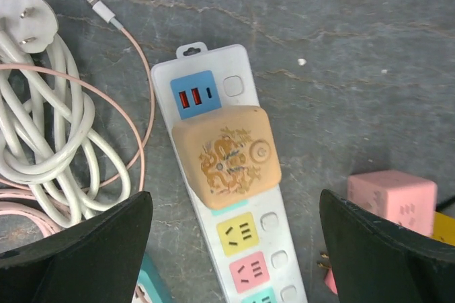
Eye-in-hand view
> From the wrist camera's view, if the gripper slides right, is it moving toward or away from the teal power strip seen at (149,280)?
away from
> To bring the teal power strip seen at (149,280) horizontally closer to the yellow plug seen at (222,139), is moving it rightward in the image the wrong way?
no
